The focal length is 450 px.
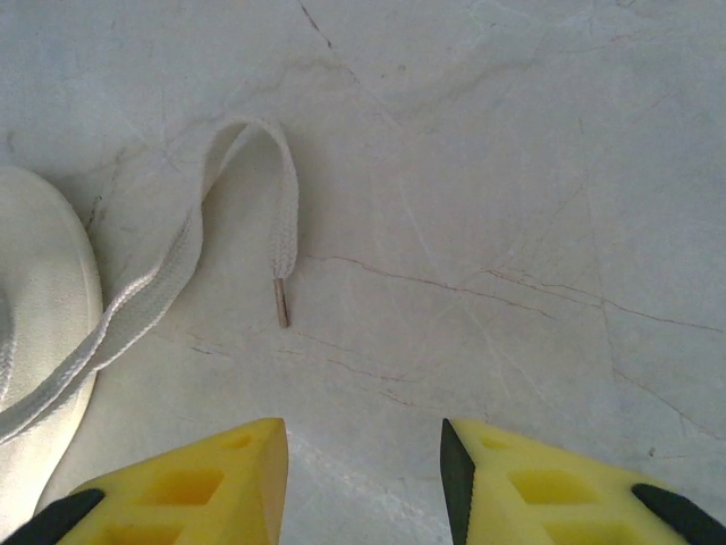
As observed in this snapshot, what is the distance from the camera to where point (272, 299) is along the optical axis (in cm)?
14.6

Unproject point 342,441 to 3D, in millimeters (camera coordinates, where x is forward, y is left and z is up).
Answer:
(140, 5, -53)

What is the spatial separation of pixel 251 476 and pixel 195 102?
0.426 feet

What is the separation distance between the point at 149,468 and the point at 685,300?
12.0 cm

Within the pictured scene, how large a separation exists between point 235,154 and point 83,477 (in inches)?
5.83

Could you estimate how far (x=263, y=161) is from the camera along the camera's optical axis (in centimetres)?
14.5

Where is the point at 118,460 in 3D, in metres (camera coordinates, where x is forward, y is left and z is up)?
(0.175, 0.095, -0.074)

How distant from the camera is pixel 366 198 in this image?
0.133m

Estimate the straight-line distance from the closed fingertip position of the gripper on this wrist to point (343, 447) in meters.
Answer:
0.052

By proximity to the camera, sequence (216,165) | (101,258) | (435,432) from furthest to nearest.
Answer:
(101,258), (216,165), (435,432)

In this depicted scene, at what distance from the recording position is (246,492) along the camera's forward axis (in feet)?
0.212

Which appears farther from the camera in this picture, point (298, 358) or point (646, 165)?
point (298, 358)

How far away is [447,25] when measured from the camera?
0.400ft

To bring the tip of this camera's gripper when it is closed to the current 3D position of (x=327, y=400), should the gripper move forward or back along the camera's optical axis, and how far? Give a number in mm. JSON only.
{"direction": "forward", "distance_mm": 49}

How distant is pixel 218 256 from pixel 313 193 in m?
0.041

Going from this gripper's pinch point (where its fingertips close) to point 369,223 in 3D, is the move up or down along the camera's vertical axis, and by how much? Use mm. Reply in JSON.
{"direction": "up", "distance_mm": 50}

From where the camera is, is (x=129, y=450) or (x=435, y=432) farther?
(x=129, y=450)

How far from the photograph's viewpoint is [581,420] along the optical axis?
0.379 ft

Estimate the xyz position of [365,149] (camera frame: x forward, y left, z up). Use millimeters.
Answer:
(132, -2, 37)

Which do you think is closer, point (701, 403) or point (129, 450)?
point (701, 403)

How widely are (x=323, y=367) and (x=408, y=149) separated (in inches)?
2.80

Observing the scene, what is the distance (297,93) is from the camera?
13.9 centimetres

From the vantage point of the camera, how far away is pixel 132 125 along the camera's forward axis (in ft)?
0.536

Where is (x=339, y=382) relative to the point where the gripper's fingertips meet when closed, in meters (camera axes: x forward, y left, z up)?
(0.047, 0.007, 0.001)

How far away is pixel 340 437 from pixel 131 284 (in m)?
0.093

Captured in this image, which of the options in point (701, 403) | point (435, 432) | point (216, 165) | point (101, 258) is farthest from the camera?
point (101, 258)

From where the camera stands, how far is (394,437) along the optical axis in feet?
0.440
